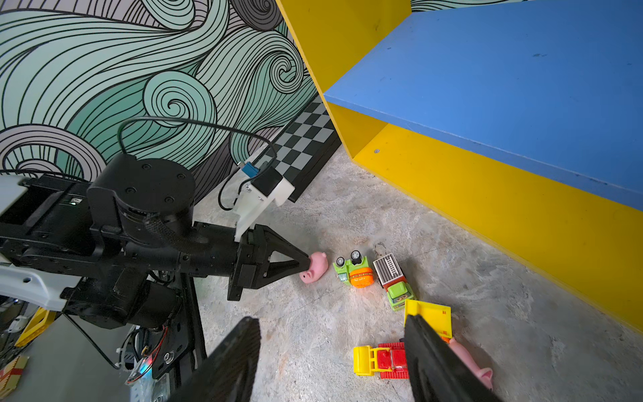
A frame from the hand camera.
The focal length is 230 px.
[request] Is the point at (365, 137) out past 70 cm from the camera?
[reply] No
